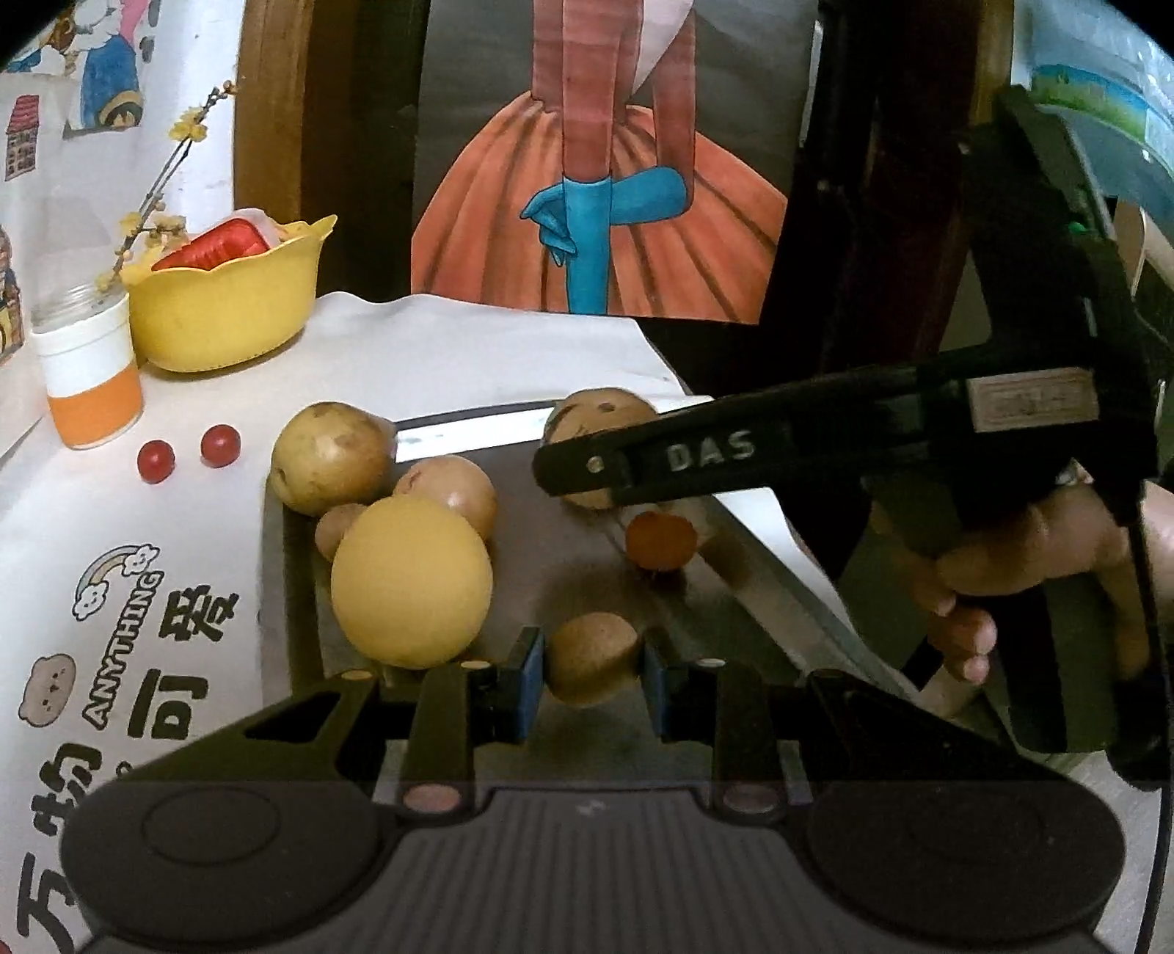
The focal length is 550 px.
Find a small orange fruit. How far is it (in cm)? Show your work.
Position in the image: (660, 539)
Endpoints: (625, 541), (698, 541)
Size in the image = 698 - 625 = 73 px
True size ~ 3.0 cm
Depth = focal length * true size / size in the image = 550 * 3.0 / 73 = 22.6 cm
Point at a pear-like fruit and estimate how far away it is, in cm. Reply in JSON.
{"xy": [330, 459], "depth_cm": 21.4}
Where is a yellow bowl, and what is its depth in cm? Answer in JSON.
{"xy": [227, 308], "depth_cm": 31.2}
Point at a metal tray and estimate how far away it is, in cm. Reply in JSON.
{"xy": [469, 427], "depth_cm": 30.1}
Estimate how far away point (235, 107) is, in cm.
34.8
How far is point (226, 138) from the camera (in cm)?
36.8
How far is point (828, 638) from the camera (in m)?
0.196
